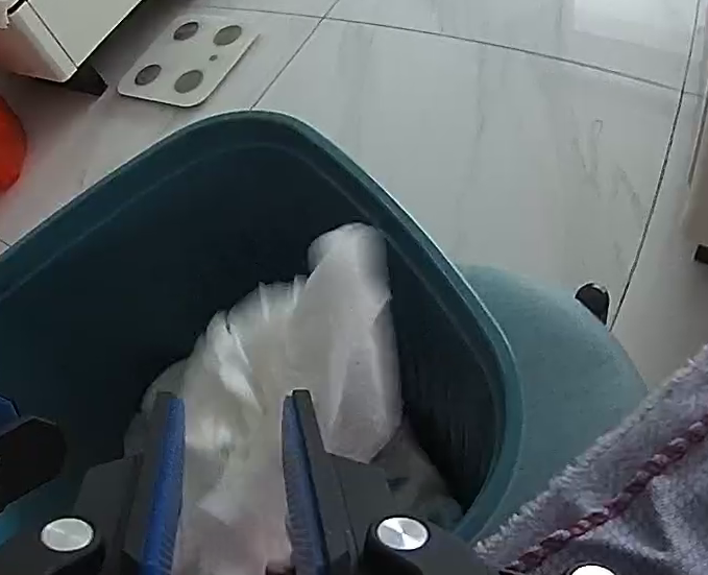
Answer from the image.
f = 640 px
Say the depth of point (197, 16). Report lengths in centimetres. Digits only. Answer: 147.7
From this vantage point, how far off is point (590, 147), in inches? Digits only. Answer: 39.6
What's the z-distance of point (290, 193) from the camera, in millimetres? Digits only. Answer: 245
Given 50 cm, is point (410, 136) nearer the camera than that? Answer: no
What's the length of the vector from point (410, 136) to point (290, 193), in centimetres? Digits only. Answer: 90.5
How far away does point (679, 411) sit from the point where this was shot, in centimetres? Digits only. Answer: 9.5
